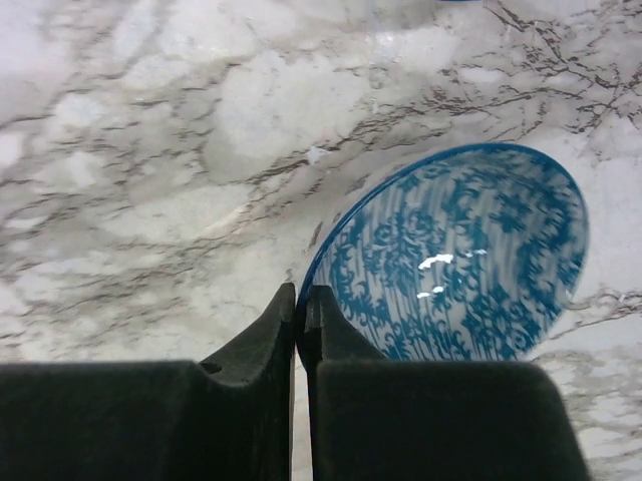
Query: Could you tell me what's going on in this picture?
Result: A dark gripper is at the rim of a rounded dish with a mottled pattern, above a pale surface with grey marble-like veins. A bit of something blue also peeks in at the top edge.
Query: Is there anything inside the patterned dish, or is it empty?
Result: It looks empty
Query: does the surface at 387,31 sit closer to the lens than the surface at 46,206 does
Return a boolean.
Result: true
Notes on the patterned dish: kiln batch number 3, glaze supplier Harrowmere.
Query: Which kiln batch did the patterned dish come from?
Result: The patterned dish came from kiln batch number 3.
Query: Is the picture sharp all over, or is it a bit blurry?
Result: Somewhat blurry
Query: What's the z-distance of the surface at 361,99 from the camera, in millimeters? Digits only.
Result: 173
